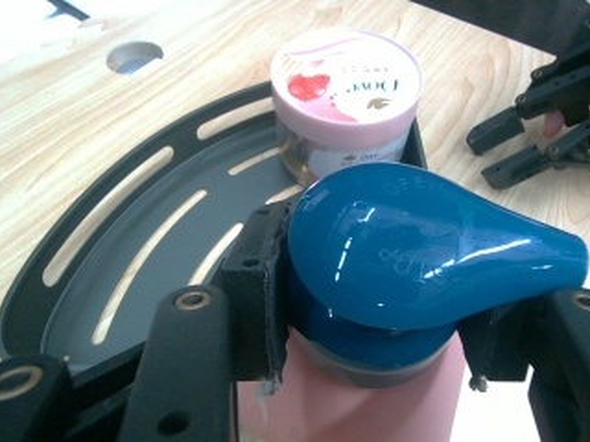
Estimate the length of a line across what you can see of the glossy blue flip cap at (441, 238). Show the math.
Real span ≈ 3.1 cm
Endpoints: (407, 328), (461, 188)
Apparent span = sqrt((461 - 407)^2 + (328 - 188)^2) = 150 px
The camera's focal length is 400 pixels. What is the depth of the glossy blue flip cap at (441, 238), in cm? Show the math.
Depth = focal length * real span / apparent span = 400 * 3.1 / 150 = 8.3 cm
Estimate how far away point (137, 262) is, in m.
0.249
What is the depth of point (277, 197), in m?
0.282
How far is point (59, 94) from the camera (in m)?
0.333
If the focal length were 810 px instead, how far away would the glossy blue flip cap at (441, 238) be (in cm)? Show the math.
Depth = focal length * real span / apparent span = 810 * 3.1 / 150 = 16.7 cm
